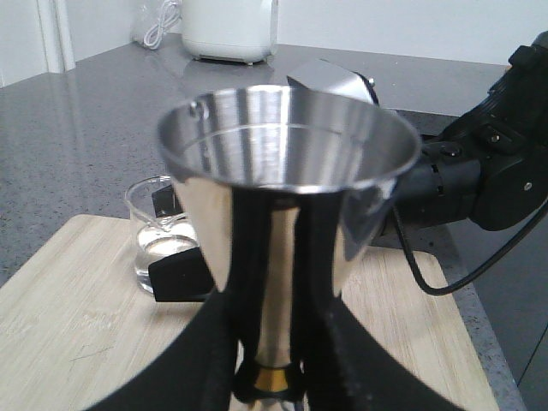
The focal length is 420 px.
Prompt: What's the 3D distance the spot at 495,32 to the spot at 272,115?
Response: 1283 mm

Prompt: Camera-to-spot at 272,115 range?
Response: 101 mm

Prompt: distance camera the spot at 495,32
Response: 1159 mm

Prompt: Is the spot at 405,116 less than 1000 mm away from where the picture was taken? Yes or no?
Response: yes

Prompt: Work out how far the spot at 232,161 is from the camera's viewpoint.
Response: 101 mm

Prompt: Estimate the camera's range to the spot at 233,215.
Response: 64 mm

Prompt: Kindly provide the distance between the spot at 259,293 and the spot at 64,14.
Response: 855 mm

